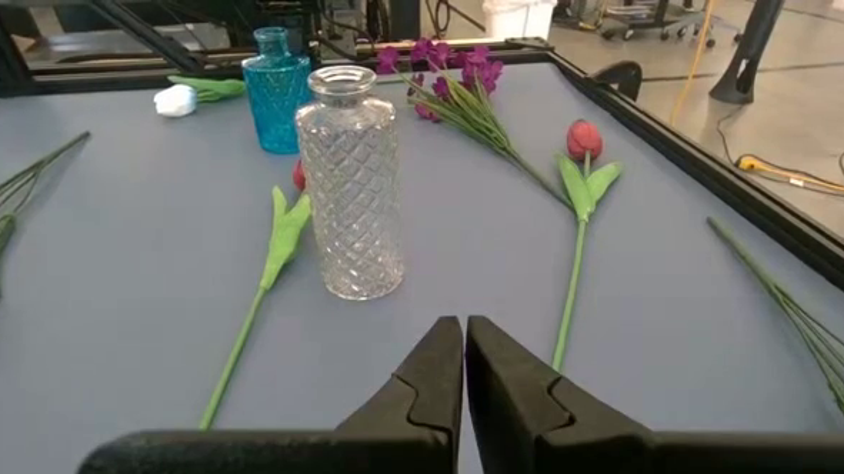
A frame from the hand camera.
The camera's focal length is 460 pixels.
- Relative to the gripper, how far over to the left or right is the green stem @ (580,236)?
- 0.107 m right
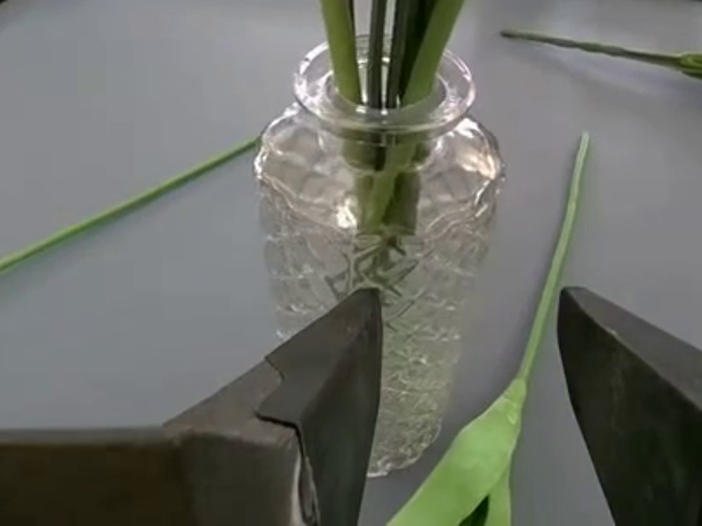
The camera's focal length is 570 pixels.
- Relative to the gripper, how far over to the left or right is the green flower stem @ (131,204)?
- 0.146 m left
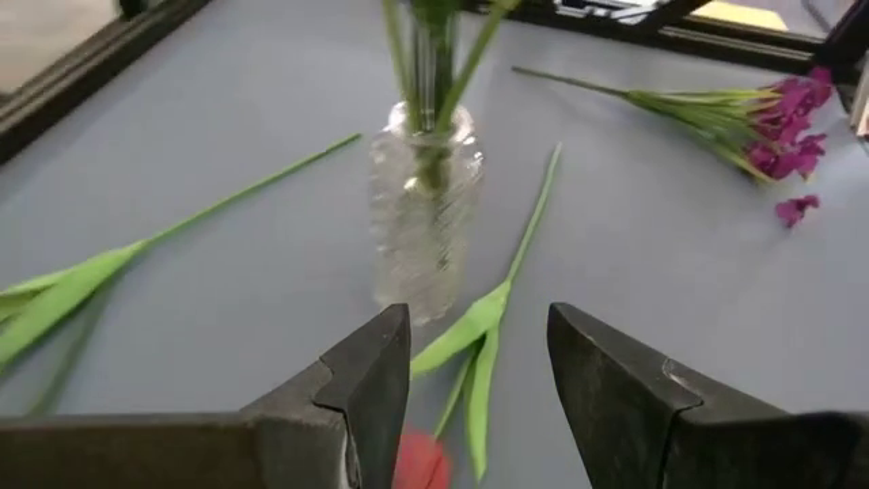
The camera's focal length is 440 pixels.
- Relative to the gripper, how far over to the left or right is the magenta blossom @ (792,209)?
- 0.278 m right
